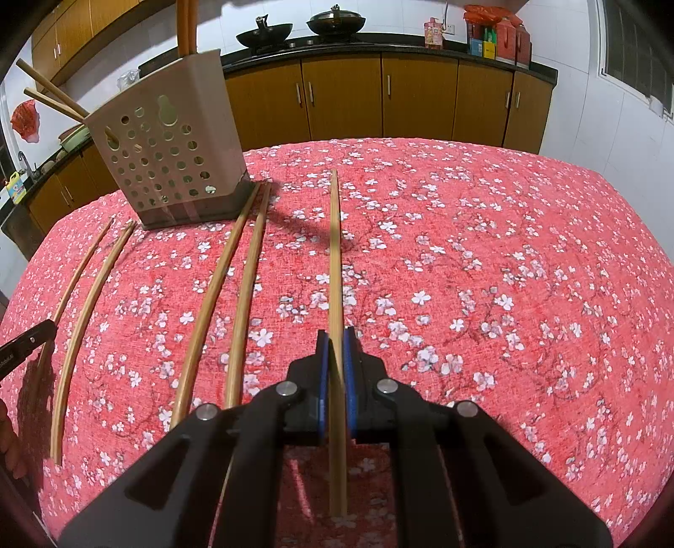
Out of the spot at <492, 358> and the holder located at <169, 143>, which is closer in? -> The spot at <492, 358>.
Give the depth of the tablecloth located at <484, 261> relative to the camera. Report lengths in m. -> Around 0.159m.
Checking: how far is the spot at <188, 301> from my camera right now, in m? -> Around 0.156m.
